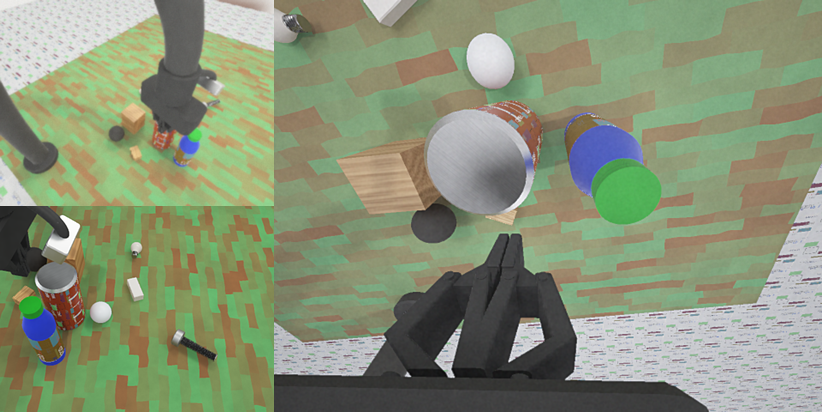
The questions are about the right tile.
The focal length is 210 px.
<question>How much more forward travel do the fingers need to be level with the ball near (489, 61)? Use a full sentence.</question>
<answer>For the fingertips to be even with the ball near (489, 61), the arm must advance 9.9 cm.</answer>
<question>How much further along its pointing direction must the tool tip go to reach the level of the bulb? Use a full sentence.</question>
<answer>Looking down the gripper's axis, the fingertips are behind the bulb by 12.2 cm.</answer>
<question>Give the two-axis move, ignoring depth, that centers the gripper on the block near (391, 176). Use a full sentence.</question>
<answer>The end effector points straight at the block near (391, 176) after shifting 11.4 cm to the left and 2.2 cm up.</answer>
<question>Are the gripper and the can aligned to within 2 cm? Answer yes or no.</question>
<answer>No.</answer>
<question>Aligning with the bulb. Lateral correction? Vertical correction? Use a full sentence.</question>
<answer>Centering the claw on the bulb means moving it 19.9 cm to the left and 13.4 cm up.</answer>
